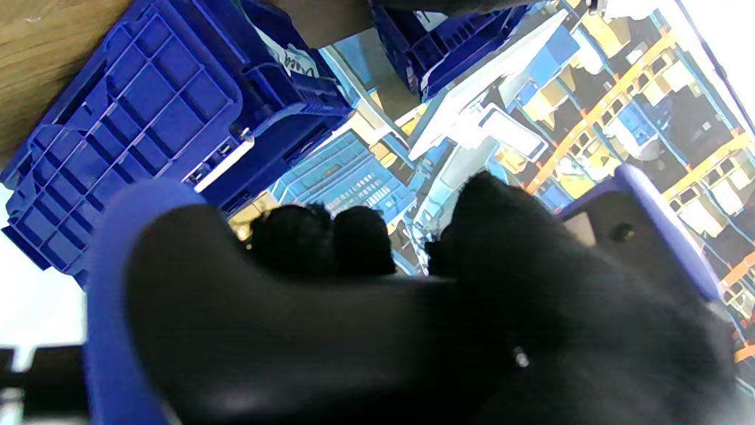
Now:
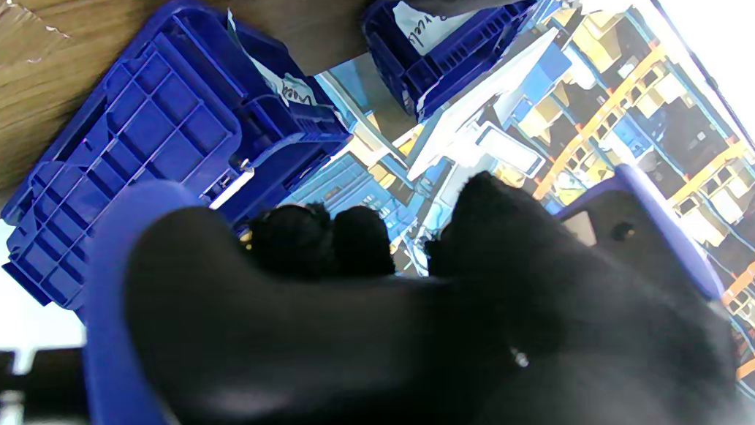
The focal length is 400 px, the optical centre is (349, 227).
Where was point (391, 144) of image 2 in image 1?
[393, 123]
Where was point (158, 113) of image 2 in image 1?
[159, 78]
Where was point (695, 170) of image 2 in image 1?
[698, 160]
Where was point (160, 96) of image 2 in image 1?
[160, 60]
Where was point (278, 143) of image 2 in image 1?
[279, 112]
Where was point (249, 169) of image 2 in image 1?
[249, 138]
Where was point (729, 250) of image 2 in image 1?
[727, 241]
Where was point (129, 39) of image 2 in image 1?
[130, 1]
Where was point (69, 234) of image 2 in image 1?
[68, 199]
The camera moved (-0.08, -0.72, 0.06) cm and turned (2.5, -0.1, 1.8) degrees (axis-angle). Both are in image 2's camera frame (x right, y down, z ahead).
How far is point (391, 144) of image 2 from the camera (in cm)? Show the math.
Match in image 1: (393, 123)
Lens distortion: small
Without the rotation = (393, 123) rotated by (-2.5, 0.1, -1.8) degrees = (390, 140)
Shift in y = 140 - 144 = -4 px, too small to triangulate
Estimated depth ≈ 72.7 cm
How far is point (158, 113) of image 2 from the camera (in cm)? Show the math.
Match in image 1: (159, 78)
Lens distortion: small
Without the rotation = (159, 78) rotated by (-2.5, 0.1, -1.8) degrees = (158, 104)
Shift in y = 104 - 113 = -9 px, too small to triangulate
Estimated depth ≈ 28.4 cm
